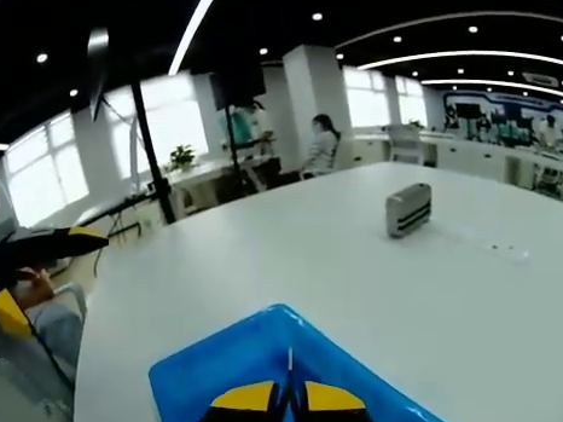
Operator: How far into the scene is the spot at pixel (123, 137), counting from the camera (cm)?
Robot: roughly 346.9 centimeters
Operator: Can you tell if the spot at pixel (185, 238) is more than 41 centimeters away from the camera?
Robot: yes
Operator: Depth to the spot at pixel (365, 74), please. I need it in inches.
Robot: roughly 189.8 inches
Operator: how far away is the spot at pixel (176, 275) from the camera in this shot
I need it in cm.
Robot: roughly 38.9 centimeters
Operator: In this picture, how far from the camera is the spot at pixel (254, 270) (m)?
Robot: roughly 0.364 meters
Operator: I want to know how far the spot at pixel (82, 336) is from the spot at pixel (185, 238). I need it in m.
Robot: roughly 0.328 meters
